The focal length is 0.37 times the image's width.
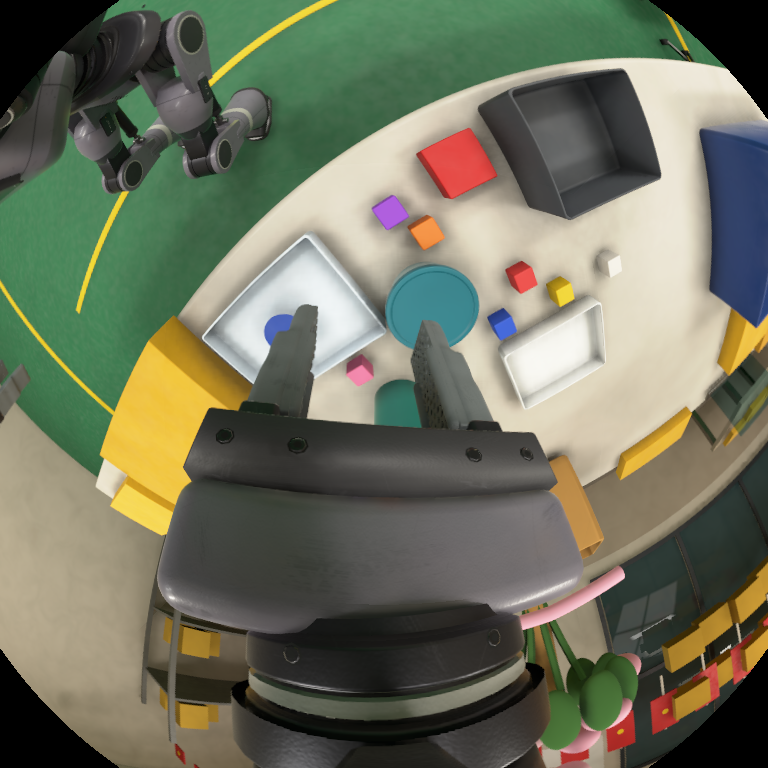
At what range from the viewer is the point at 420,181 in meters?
0.245

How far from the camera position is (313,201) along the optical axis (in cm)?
25.2

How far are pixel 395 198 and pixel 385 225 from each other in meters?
0.030

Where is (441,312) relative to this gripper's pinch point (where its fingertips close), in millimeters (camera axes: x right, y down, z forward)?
(72, -51, 144)

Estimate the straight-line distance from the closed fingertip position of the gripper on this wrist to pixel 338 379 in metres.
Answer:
0.271

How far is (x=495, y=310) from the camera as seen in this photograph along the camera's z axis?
1.159 ft

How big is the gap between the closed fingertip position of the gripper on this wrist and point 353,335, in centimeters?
21.9

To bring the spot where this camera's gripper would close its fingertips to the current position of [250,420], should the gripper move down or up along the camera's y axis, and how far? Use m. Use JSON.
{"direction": "down", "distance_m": 0.036}

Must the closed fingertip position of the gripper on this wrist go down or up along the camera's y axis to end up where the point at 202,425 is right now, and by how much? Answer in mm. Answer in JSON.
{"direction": "down", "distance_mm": 37}

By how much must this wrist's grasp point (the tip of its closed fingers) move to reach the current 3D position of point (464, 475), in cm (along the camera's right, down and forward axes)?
(2.8, 4.9, -8.9)

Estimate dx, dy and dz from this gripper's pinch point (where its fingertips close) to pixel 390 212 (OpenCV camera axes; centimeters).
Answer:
(1.6, -14.4, 9.3)

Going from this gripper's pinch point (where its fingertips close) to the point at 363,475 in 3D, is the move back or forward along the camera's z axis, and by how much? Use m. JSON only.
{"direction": "back", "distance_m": 0.093}

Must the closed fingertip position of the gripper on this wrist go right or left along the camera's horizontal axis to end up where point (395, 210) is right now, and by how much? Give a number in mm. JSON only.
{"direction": "right", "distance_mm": 21}

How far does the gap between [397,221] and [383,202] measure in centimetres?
2.5

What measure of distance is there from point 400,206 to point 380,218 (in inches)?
0.93

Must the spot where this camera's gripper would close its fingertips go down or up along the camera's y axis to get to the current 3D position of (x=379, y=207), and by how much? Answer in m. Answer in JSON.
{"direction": "up", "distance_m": 0.147}

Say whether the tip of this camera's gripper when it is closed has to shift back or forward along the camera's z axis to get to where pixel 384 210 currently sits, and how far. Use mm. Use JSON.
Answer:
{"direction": "forward", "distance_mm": 92}

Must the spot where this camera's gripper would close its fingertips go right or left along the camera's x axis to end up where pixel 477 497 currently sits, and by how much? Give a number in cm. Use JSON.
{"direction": "right", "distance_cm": 3.1}

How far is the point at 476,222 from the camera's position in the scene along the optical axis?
0.276 m

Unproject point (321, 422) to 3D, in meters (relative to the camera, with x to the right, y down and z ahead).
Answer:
(-0.015, 0.009, 0.067)
